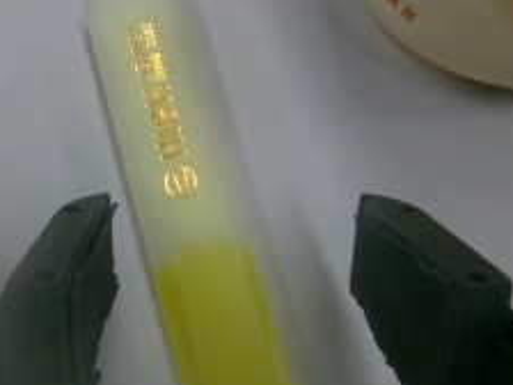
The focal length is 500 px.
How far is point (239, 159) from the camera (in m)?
0.13
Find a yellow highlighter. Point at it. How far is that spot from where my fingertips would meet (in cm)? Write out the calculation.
Where the fingertips would meet: at (228, 227), depth ≈ 11.2 cm
Yellow highlighter: at (145, 33), depth ≈ 12.5 cm
Forward = object depth - fingertip depth = 12.5 - 11.2 = 1.3 cm
Right of the fingertips ≈ -2.0 cm
Down from the fingertips ≈ -4.8 cm
Straight-line distance = sqrt(forward^2 + right^2 + down^2) = sqrt(1.3^2 + (-2.0)^2 + (-4.8)^2) = 5.4 cm
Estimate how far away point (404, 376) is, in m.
0.08
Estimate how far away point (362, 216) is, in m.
0.09
